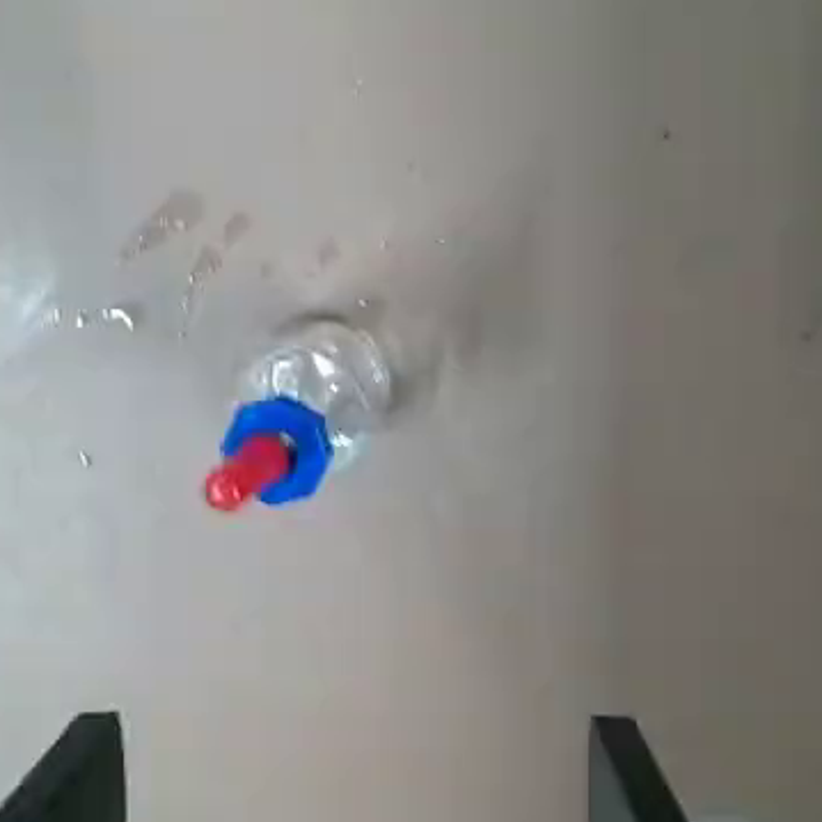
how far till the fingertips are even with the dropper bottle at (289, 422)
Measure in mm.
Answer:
Around 135 millimeters to go.
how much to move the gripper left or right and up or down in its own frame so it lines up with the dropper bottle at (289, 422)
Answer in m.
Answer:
It's 0.031 meters to the left and 0.039 meters up.
